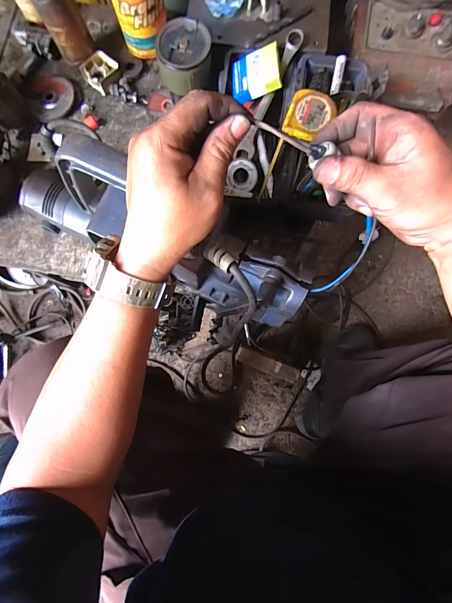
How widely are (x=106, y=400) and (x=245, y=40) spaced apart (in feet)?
1.963

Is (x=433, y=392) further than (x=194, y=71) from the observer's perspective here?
No

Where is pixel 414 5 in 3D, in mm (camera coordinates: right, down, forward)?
(345, -540, 583)

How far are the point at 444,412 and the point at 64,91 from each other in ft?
2.569

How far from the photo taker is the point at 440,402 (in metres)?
0.345

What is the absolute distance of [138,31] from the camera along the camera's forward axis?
54.5cm

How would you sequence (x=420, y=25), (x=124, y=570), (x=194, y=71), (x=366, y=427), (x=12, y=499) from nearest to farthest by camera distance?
(x=12, y=499) → (x=124, y=570) → (x=366, y=427) → (x=194, y=71) → (x=420, y=25)

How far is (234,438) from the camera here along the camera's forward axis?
76.9 centimetres

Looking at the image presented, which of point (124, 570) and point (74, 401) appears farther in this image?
point (124, 570)

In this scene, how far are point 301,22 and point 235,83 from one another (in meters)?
0.148

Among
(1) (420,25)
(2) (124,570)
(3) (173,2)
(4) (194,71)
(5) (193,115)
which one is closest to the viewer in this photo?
(5) (193,115)

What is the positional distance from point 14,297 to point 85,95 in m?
0.540

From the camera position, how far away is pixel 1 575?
197mm

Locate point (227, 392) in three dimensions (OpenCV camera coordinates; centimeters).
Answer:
(0.5, 23.1, 78.8)

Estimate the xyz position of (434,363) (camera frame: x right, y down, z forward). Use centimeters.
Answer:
(27.2, 8.2, 41.0)

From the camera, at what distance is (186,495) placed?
0.390 meters

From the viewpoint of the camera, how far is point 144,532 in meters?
0.353

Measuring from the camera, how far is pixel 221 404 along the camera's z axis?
78.2 centimetres

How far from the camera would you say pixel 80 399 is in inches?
10.15

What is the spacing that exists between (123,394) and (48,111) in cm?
58.1

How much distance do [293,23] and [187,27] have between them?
174 mm

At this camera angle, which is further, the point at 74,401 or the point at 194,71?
the point at 194,71

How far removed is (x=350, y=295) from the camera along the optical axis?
82.9 centimetres
